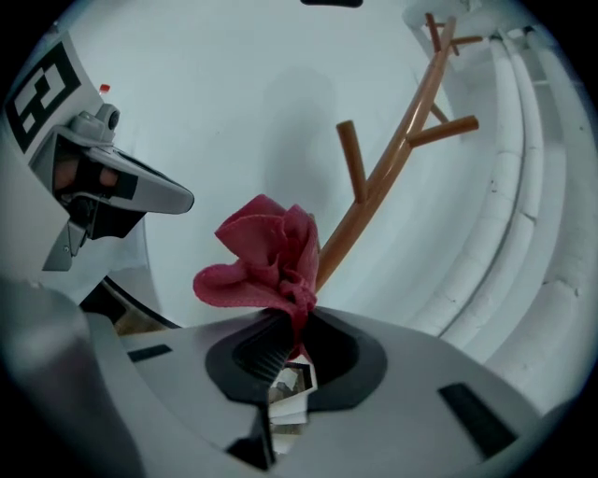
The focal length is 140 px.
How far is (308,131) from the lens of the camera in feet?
1.028

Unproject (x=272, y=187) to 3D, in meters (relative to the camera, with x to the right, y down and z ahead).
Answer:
(-0.074, -0.134, 0.356)

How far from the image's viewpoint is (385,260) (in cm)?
46.4

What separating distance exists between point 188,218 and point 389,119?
0.671 m

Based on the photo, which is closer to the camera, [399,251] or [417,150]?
[417,150]

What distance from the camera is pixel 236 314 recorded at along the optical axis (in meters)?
0.473

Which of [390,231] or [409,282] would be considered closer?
[390,231]

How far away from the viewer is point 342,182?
36.7 cm

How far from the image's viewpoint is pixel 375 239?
1.421 feet

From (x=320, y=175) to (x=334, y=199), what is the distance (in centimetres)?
7.9

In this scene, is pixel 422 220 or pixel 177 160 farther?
pixel 422 220

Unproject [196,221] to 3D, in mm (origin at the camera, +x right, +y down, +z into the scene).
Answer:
(-309, -48, 363)

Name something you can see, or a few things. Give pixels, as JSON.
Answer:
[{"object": "cloth", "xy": [266, 254]}, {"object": "pole", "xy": [384, 174]}]

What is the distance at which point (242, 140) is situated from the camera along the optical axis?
30.6 cm

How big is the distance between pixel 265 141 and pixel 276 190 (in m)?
0.133

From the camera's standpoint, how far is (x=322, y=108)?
0.292 metres

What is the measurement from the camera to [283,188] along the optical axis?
0.360 meters

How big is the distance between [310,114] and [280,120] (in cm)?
8.0
